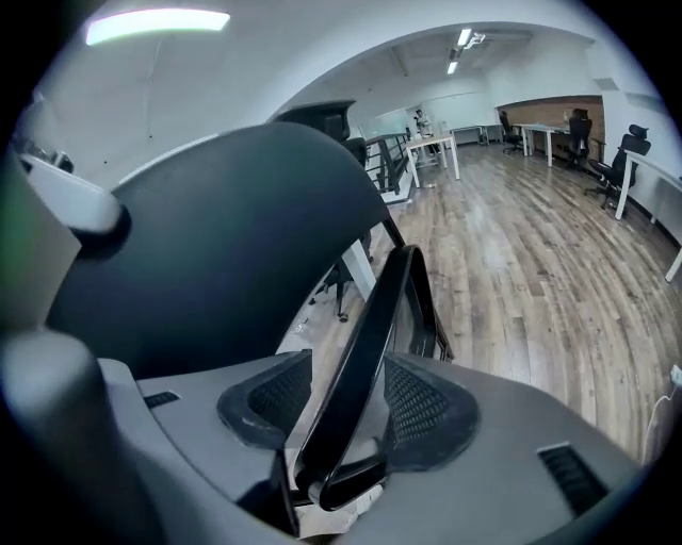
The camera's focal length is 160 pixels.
Depth check: which is nearer the camera, the surface at (x=471, y=154) or the surface at (x=402, y=211)? The surface at (x=402, y=211)
Give me the range from the camera to the surface at (x=440, y=163). In m, please. 3.27 m
Distance from the surface at (x=402, y=211) to the surface at (x=357, y=259) (m)? 1.90 m
Distance to the surface at (x=368, y=127) exceeds distance to the surface at (x=431, y=161) by how much (m)? 1.56 m
From the camera's point of view, which is nearer: the surface at (x=401, y=225) or the surface at (x=357, y=259)? The surface at (x=357, y=259)
Estimate the real-world distance between the surface at (x=368, y=127) and the surface at (x=440, y=163). In m, please. 3.98 m
How far off is the surface at (x=471, y=154) from the surface at (x=401, y=225) (m)? 4.11 m
